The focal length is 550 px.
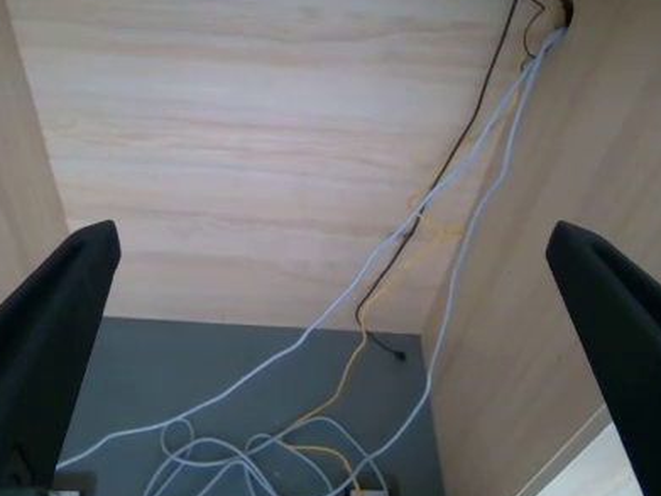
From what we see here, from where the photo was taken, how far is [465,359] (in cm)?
104.0

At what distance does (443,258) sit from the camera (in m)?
1.14

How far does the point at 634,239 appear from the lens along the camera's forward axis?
627 mm

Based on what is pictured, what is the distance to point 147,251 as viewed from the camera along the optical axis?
1.11 m

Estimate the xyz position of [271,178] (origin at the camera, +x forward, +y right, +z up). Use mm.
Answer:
(1007, -106, 120)

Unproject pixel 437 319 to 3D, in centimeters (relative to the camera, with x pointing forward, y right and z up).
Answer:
(120.1, 22.0, -15.2)

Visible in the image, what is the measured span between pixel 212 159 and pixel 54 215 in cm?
30.3

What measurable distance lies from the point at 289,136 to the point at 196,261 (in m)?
0.35

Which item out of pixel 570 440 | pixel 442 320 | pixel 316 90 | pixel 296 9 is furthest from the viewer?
pixel 442 320

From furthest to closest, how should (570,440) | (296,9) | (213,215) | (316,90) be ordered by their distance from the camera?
1. (213,215)
2. (316,90)
3. (296,9)
4. (570,440)

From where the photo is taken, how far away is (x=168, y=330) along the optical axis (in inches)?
48.37

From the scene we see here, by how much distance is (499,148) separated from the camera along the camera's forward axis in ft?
3.14

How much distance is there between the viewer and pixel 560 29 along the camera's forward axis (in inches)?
31.66

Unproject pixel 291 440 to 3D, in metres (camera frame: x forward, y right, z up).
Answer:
(1.110, -0.078, -0.383)

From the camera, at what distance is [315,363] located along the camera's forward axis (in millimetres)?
1225

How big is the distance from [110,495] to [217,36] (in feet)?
2.66

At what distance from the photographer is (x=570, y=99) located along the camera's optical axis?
769mm

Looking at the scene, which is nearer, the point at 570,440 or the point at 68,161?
the point at 570,440

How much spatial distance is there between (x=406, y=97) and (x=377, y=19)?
13.3cm

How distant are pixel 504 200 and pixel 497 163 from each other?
0.233 ft

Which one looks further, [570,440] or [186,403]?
[186,403]

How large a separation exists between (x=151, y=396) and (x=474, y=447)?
2.057 ft

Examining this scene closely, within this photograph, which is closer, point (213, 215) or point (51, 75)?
point (51, 75)
